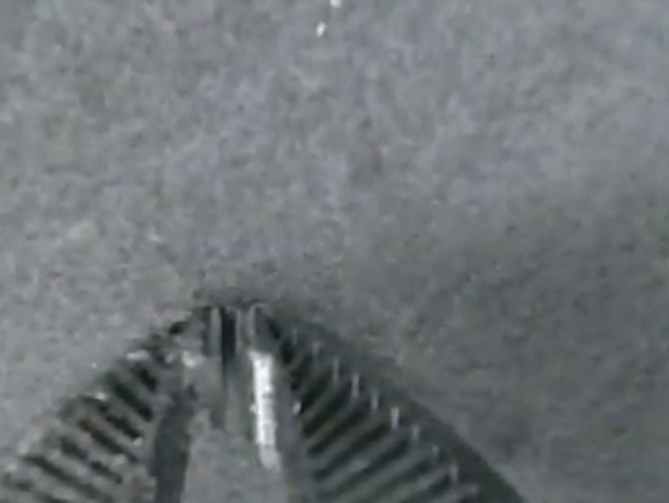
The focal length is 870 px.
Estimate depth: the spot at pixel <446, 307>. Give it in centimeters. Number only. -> 11.8
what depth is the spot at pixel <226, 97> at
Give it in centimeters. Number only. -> 10.3
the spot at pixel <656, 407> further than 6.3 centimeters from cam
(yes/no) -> yes
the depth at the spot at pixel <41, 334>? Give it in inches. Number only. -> 4.8
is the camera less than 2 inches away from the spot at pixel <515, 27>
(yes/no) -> no
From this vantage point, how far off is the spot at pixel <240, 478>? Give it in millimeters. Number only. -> 132
